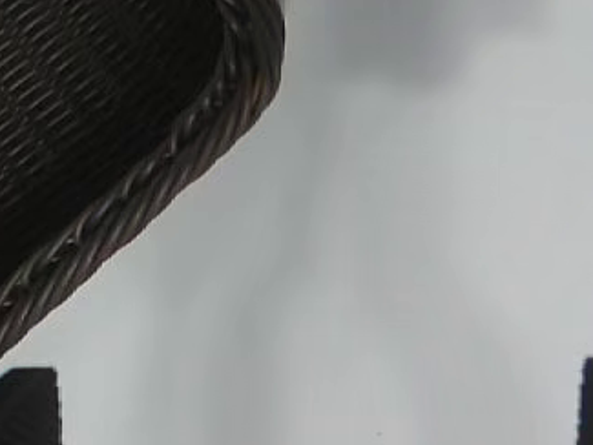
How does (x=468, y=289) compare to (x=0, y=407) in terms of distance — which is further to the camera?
(x=468, y=289)

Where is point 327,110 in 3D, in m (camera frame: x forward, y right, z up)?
(0.323, 0.011, 0.039)

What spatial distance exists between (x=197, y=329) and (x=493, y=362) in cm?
10.4

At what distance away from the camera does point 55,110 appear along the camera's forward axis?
0.352m

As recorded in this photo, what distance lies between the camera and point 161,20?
0.338 m

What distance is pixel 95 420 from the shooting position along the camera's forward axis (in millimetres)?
349

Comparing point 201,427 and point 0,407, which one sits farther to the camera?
point 201,427

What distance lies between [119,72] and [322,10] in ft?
0.258

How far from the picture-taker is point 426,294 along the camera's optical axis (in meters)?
0.314

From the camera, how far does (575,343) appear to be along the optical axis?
0.985ft

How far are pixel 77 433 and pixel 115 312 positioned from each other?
4.7 centimetres

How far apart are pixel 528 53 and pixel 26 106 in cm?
18.6

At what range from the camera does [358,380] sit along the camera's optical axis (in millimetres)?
320

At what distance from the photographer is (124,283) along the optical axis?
34.6cm

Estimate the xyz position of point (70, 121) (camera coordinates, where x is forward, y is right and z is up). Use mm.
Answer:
(349, -84, 38)

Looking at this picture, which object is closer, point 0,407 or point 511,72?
point 0,407

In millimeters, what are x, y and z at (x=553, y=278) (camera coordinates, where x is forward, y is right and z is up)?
(302, 83, -18)

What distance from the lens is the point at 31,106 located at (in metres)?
0.354

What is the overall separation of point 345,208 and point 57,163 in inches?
4.43

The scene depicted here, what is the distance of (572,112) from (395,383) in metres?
0.107

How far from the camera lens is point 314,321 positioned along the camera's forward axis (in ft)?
1.065
